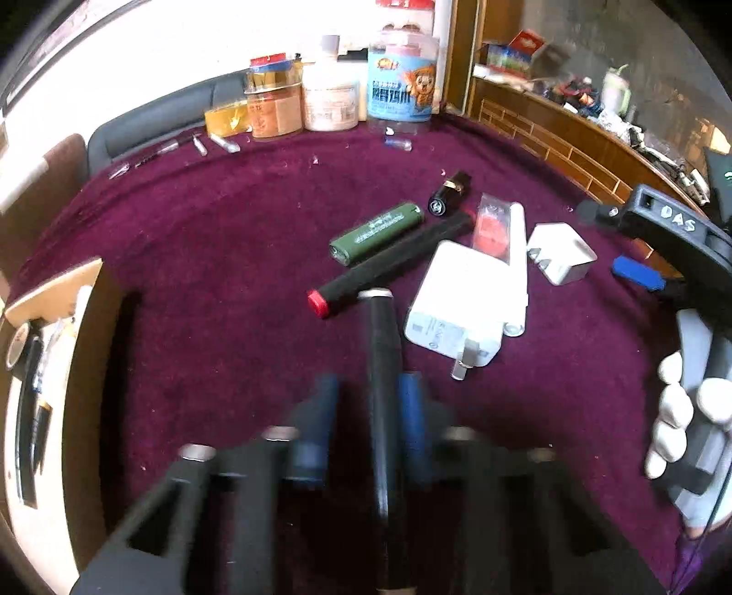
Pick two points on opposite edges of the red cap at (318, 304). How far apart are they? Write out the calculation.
Real size ≈ 1.6 cm
Endpoints: (308, 292), (327, 316)
Size in pixels = √((327 - 308)² + (316 - 292)²) = 31 px
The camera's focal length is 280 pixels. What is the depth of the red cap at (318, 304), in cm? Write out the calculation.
Distance = focal length · real size / size in pixels = 280 · 1.6 / 31 = 14.5 cm
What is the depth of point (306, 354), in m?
0.14
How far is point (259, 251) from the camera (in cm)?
18.5
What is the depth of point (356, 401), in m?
0.12
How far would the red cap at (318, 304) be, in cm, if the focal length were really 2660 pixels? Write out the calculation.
Distance = focal length · real size / size in pixels = 2660 · 1.6 / 31 = 137.3 cm
